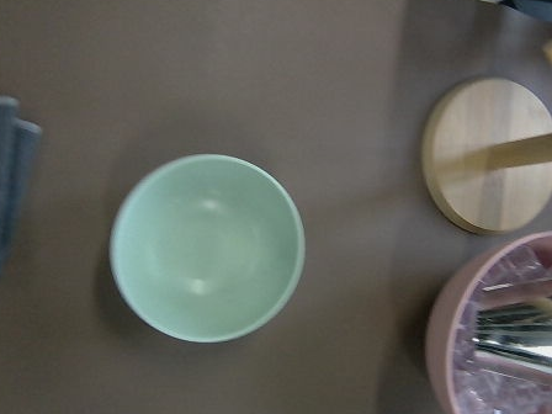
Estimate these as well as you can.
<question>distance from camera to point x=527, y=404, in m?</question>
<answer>0.481</answer>
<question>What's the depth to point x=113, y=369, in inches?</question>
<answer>17.6</answer>
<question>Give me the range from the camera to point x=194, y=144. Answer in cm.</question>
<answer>47.5</answer>
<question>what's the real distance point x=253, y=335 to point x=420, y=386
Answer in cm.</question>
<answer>16.5</answer>
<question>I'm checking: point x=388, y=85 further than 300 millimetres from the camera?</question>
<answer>Yes.</answer>
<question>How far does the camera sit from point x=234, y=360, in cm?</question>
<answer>47.0</answer>
